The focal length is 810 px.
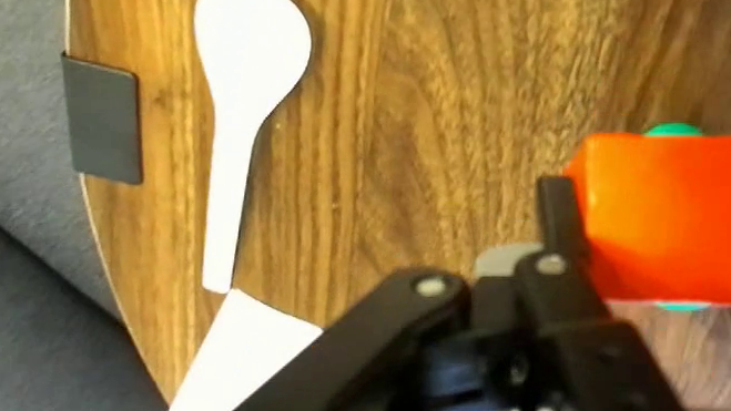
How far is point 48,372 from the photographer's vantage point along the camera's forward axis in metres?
1.275

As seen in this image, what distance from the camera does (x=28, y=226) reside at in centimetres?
131.9

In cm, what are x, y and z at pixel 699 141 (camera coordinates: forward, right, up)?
(13.8, 5.9, 1.1)

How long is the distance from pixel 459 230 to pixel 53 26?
93.2 centimetres

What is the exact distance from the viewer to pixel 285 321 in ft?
1.183

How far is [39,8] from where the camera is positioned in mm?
1097

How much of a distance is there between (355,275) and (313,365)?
230 millimetres

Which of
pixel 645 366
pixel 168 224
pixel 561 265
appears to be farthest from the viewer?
pixel 168 224

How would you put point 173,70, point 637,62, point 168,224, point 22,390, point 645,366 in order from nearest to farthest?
point 645,366 → point 637,62 → point 173,70 → point 168,224 → point 22,390

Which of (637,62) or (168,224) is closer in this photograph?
(637,62)

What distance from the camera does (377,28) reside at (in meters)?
0.266

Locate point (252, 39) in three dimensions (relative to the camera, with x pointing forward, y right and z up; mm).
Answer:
(271, -36, 54)

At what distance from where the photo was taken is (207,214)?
1.067 ft

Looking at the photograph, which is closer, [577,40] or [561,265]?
[561,265]

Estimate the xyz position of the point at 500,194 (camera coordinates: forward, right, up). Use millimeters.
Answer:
(294, 49, 4)

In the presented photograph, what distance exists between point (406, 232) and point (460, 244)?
0.021 meters

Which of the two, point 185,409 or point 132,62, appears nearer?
point 132,62

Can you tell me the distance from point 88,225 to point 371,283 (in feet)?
3.366

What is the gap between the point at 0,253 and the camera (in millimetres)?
1301

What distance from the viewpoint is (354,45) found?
27.2 cm

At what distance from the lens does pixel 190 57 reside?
11.50 inches

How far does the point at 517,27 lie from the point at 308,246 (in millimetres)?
128

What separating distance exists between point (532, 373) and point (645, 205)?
1.62 inches
